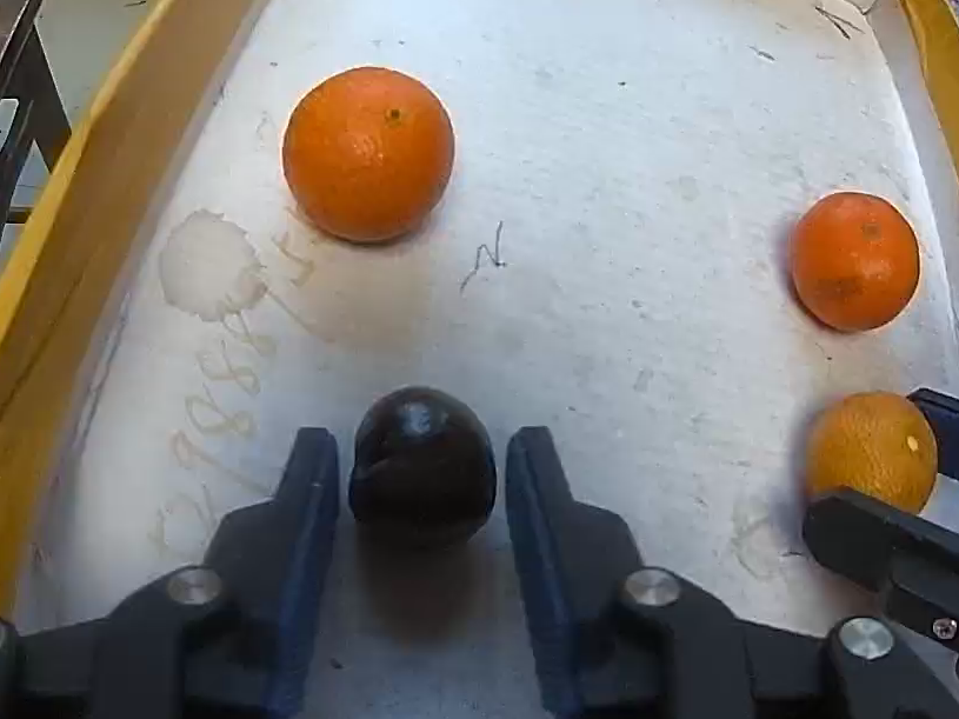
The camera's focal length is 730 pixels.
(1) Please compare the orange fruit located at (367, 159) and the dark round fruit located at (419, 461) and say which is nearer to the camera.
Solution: the dark round fruit
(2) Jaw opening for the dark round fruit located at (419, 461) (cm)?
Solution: about 2.3 centimeters
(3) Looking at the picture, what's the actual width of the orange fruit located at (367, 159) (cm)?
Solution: about 3.4 centimeters
